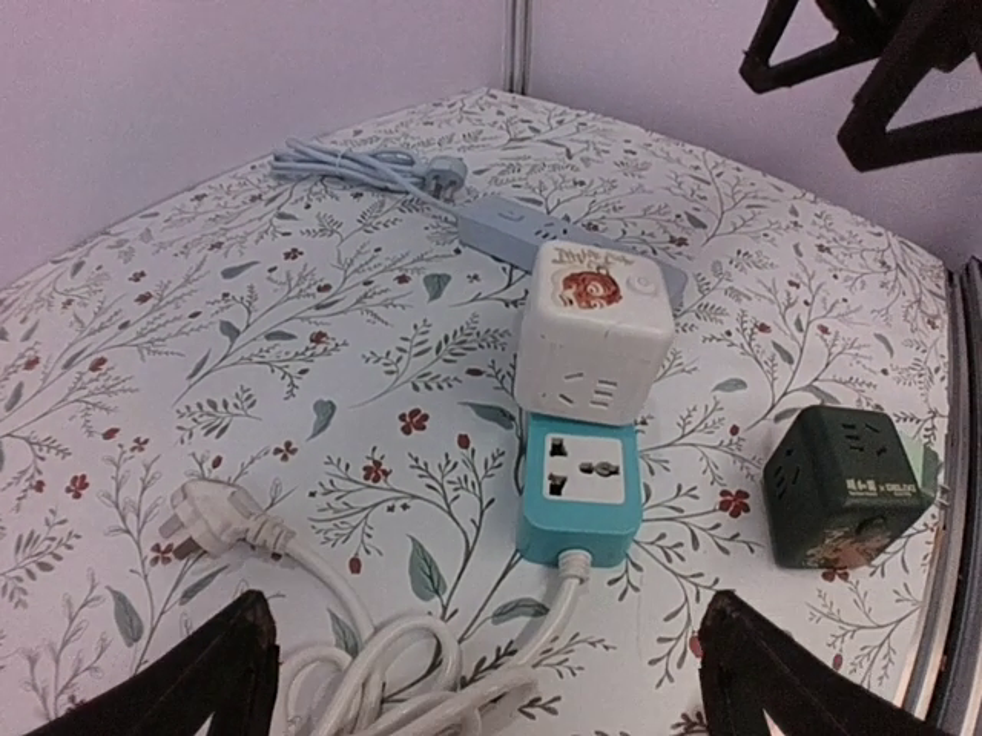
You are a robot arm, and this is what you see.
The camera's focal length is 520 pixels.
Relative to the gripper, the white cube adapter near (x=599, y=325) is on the right.
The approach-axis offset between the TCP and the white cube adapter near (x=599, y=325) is 0.12 m.
